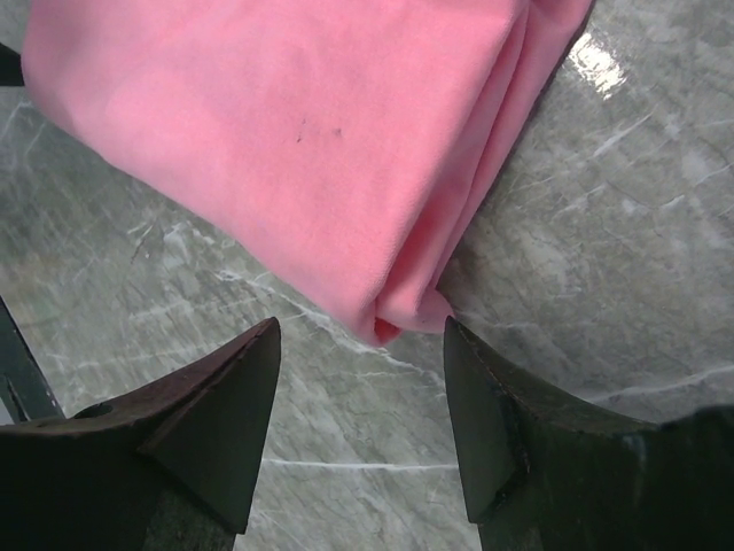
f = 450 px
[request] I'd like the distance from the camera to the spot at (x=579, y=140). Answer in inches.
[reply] 5.4 in
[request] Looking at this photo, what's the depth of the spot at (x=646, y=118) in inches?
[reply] 5.0 in
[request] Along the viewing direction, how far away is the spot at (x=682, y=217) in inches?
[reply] 5.0 in
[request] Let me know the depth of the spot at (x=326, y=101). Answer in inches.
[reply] 5.9 in
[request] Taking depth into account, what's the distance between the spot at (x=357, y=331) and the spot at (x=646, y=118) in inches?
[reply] 4.3 in
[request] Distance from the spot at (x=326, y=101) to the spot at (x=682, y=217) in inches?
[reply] 4.5 in
